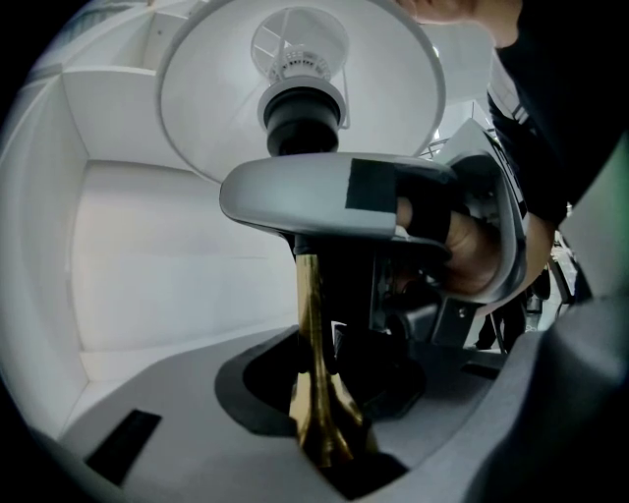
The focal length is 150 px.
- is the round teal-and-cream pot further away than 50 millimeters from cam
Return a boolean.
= Not visible
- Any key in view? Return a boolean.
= False
- how far away is pixel (x=347, y=212) from the camera in this shot
Answer in millimetres. Number only.
= 62
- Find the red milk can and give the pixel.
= No red milk can visible
- Point to a thin brass stem, then give the depth in millimetres.
= (x=313, y=323), 86 millimeters
